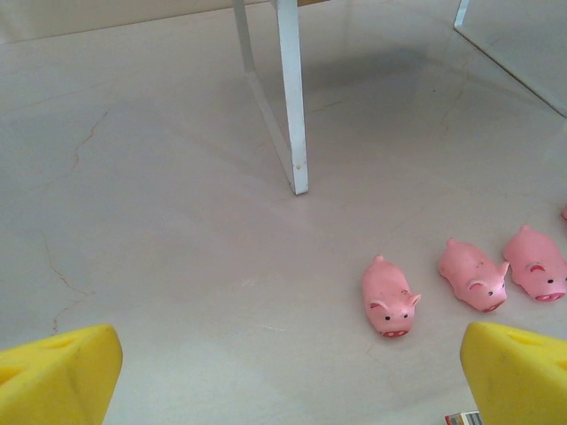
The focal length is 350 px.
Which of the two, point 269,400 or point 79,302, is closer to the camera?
point 269,400

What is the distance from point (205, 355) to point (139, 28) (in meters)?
0.498

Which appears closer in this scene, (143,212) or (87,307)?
(87,307)

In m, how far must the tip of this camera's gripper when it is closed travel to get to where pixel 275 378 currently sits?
0.141

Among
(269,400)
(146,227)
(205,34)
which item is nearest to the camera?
(269,400)

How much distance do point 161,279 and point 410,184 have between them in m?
0.219

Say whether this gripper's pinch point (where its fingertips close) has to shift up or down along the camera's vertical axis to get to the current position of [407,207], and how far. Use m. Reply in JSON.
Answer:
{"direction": "up", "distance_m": 0.039}

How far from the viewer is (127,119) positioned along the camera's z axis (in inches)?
15.18

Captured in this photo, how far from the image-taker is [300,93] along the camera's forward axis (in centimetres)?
22.8

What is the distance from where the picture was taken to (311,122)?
0.361 metres

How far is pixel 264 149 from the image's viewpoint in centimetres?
34.2

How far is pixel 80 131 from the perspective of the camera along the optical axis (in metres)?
0.379

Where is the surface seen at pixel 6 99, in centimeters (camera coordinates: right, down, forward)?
(-34.3, -13.9, 42.7)

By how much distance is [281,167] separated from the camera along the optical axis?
1.067ft

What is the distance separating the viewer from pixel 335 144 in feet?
1.111

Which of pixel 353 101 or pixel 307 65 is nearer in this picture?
pixel 353 101

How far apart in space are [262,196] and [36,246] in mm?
194

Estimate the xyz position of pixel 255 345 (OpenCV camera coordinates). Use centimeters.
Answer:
(-1.9, 8.8, 22.9)

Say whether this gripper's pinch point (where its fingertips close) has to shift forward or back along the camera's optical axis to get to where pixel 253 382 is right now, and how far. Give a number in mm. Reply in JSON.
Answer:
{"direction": "forward", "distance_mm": 122}

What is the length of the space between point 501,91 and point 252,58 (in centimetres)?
27.9

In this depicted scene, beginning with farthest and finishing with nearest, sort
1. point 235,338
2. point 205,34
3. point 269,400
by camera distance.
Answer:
point 205,34
point 235,338
point 269,400

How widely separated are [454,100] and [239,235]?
0.884 ft

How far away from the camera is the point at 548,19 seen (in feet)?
1.487

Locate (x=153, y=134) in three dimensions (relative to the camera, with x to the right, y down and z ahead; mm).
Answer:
(-138, -83, 368)

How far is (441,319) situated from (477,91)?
26.8 cm

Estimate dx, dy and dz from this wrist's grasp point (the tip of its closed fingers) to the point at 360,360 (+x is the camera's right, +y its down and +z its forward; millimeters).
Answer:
(46, 59, 125)

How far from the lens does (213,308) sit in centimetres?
24.7
